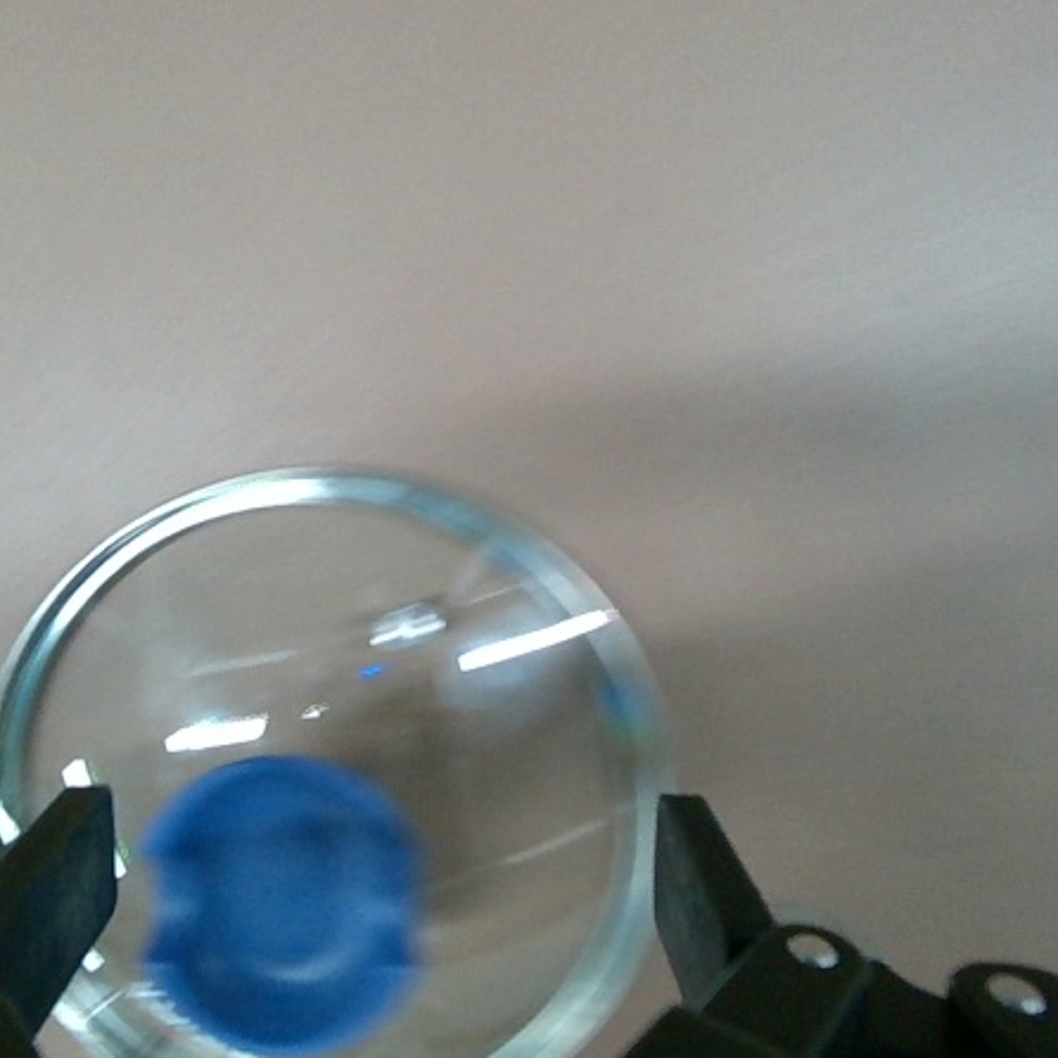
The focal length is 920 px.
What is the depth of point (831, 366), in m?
0.22
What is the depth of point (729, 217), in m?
0.22
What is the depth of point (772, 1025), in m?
0.09
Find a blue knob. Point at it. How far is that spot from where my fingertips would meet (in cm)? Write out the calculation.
Where the fingertips would meet: pixel (386, 846), depth ≈ 16.4 cm
Blue knob: pixel (281, 895), depth ≈ 17.8 cm
Forward = object depth − fingertip depth = 17.8 − 16.4 = 1.4 cm
Right of the fingertips ≈ -2.1 cm
Down from the fingertips ≈ 1.5 cm
Distance = √(forward² + right² + down²) = √(1.4² + (-2.1)² + 1.5²) = 2.9 cm
